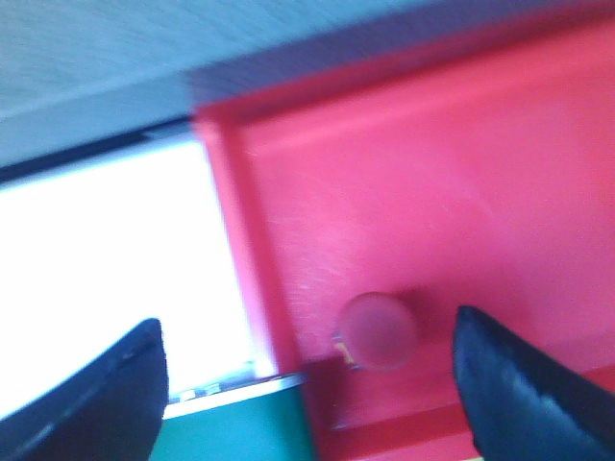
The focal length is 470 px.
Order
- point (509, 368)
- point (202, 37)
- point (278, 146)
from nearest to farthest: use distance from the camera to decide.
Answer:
point (509, 368), point (202, 37), point (278, 146)

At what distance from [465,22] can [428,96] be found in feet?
0.228

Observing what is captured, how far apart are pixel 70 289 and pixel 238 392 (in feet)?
0.525

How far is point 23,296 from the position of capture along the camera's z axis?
31.9 cm

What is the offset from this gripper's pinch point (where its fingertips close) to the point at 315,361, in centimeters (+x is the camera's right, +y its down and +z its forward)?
(0.3, 5.4, 16.9)

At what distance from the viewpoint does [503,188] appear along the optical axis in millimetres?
303

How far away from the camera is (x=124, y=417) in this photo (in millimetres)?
90

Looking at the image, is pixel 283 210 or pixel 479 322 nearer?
pixel 479 322

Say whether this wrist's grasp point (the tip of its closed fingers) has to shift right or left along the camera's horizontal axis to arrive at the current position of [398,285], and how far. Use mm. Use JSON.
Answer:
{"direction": "right", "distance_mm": 54}

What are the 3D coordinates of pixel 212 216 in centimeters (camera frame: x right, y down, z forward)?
(-6.6, -0.3, 32.1)

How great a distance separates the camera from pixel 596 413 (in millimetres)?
69

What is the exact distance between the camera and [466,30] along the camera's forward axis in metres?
0.260

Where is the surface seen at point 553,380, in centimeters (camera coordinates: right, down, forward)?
(4.1, 2.7, 8.0)

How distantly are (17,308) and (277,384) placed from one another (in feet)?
0.661

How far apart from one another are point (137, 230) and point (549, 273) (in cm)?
26.8

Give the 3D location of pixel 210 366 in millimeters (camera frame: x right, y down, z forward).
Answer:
(-63, 92, 298)

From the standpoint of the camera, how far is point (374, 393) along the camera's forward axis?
281 millimetres

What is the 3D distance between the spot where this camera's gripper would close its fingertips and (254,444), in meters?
0.128

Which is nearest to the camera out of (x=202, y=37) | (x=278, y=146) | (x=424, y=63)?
(x=202, y=37)

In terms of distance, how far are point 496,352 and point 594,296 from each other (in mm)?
239

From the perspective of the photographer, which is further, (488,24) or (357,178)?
(357,178)

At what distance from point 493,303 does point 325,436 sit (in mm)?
129

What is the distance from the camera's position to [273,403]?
0.741 ft

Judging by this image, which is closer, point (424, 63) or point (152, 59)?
point (152, 59)

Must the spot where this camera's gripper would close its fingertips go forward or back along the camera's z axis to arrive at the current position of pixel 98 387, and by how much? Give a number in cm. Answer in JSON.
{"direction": "back", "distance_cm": 3.4}

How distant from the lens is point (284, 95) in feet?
0.950

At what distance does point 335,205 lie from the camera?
307 millimetres
